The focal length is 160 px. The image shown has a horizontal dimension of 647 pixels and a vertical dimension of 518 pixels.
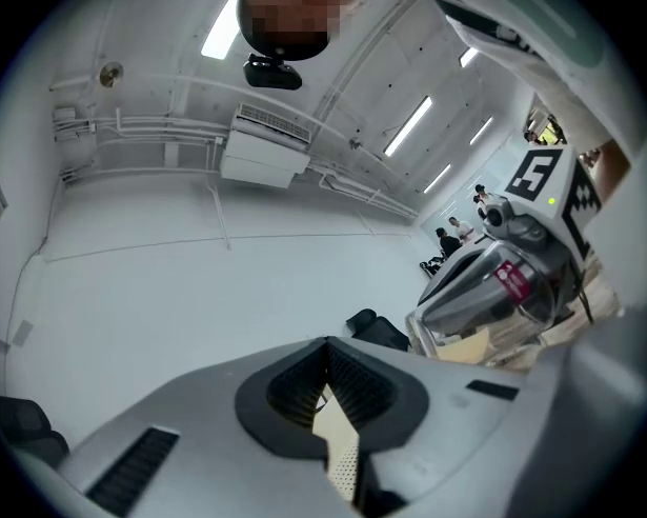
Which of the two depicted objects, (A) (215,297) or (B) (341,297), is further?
(B) (341,297)

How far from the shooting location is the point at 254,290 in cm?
113.9

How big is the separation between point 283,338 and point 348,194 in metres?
2.320

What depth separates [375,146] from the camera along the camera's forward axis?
2.800 metres

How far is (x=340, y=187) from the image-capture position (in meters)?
2.327

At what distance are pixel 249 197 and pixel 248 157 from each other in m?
0.484

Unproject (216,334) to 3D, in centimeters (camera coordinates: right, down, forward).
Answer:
(-66.4, 46.7, 81.7)

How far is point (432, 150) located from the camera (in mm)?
3678

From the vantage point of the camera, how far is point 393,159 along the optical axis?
349.3 centimetres

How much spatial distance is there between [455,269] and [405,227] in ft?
17.250

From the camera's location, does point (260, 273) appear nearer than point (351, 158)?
Yes

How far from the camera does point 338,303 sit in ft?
4.931

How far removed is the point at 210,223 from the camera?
1254 mm

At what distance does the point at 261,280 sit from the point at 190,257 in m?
0.582

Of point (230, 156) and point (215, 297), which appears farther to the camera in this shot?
point (230, 156)

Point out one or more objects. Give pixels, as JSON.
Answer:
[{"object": "cup", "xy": [497, 298]}]

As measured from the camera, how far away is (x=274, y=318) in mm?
1093

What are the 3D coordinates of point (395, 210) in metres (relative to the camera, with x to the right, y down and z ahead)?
(1.837, -1.259, 3.811)
